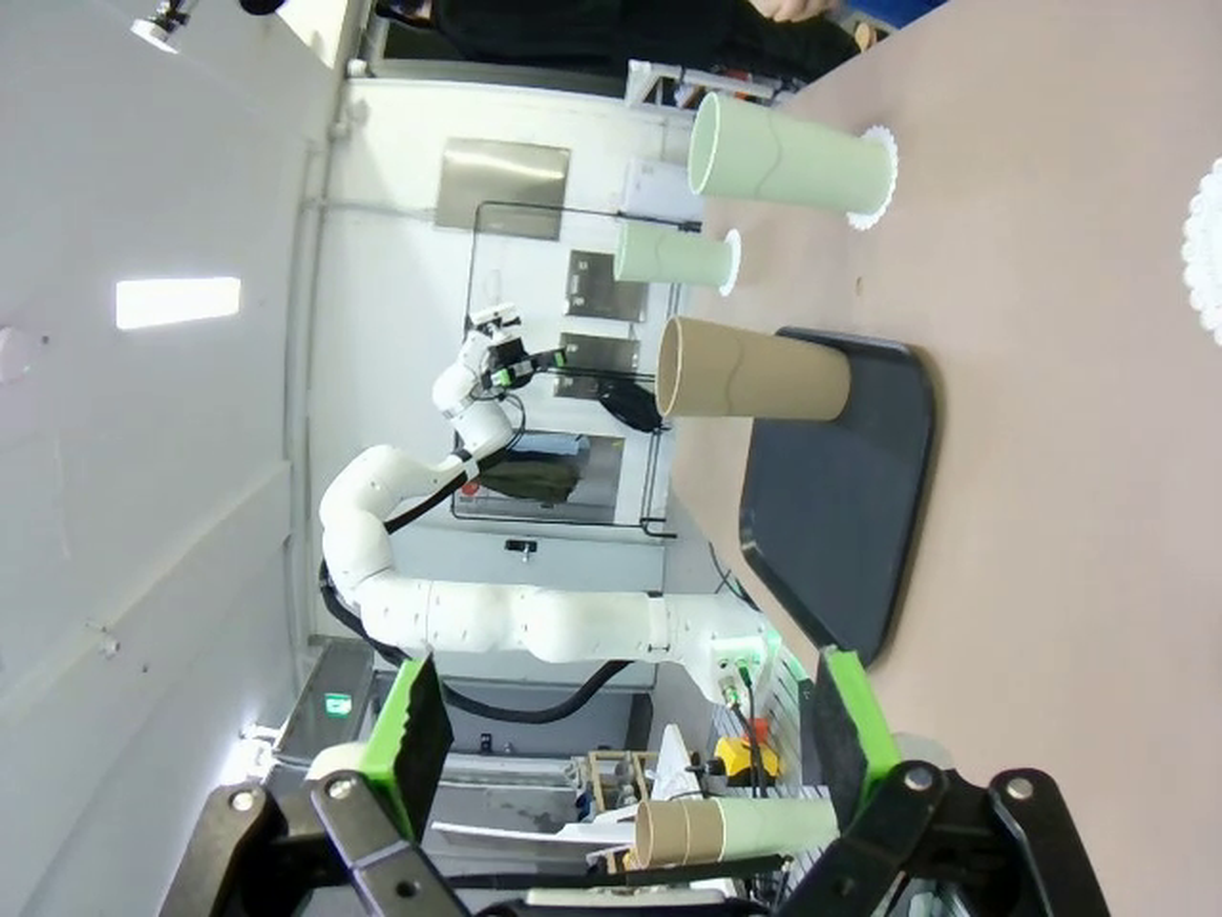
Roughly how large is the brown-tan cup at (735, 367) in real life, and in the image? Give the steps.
Real span ≈ 16.9 cm
Edge pixels: (660, 366), (849, 371)
Span in pixels = √((849 - 660)² + (371 - 366)²) = 189 px
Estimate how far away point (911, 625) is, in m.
0.460
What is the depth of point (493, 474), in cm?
424.9
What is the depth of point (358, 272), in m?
4.030
